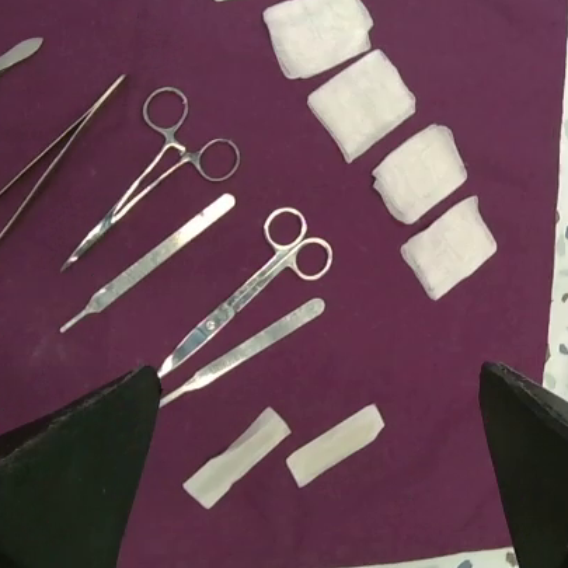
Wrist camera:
Prompt: If the camera image were mistakenly flipped horizontally, would the metal instrument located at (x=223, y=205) appear to the left or right of the gripper?
Response: Right.

Prompt: If someone wants to set a spoon beside the scissors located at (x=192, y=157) on the same side as the gripper, which side, left or right, in the camera's view should they use?
Response: Right.

